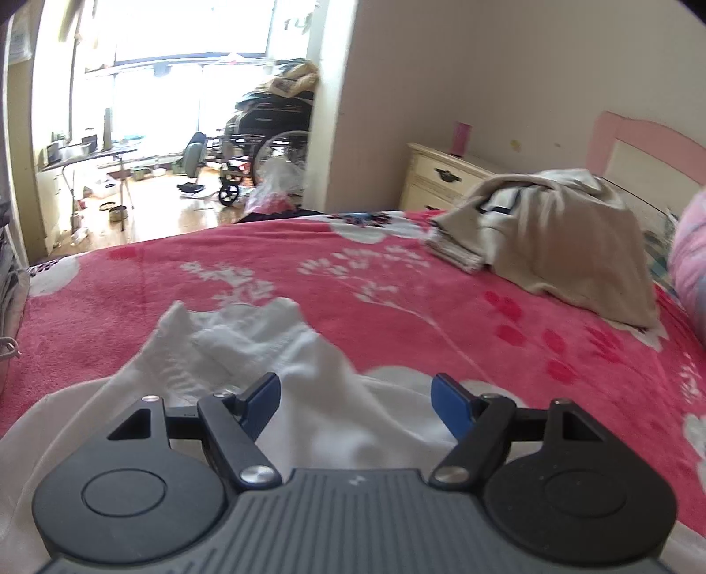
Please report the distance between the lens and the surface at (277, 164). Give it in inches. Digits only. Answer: 64.7
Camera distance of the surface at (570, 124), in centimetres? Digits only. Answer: 108.7
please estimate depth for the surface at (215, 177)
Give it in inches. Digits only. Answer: 80.8
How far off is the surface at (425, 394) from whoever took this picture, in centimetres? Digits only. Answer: 28.1
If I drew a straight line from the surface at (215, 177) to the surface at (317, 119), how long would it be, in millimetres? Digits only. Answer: 977
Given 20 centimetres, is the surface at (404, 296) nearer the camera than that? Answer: No.
